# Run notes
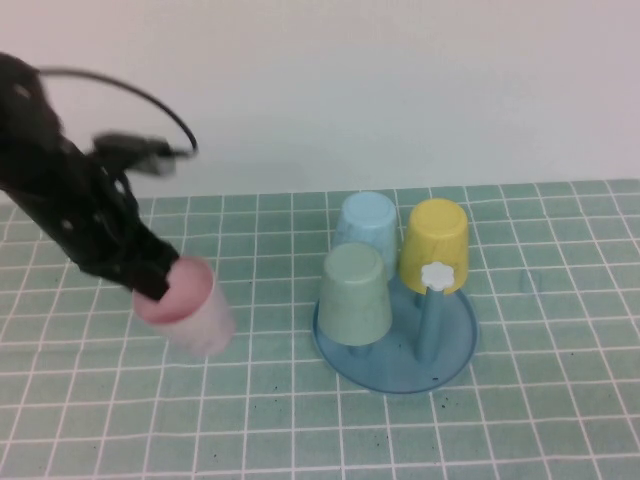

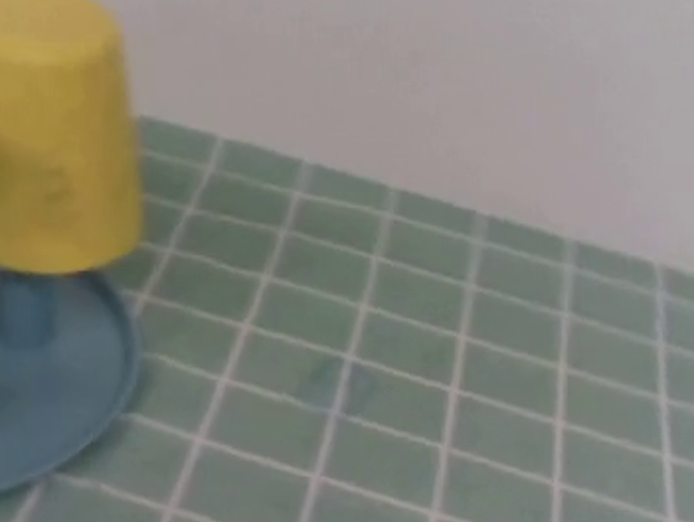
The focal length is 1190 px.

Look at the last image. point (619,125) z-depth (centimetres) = 58.8
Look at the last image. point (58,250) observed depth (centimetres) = 41.2
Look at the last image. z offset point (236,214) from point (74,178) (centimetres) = 18.1
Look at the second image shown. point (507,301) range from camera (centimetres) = 57.3
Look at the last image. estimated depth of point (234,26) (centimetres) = 59.7
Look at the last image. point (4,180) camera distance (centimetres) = 39.4
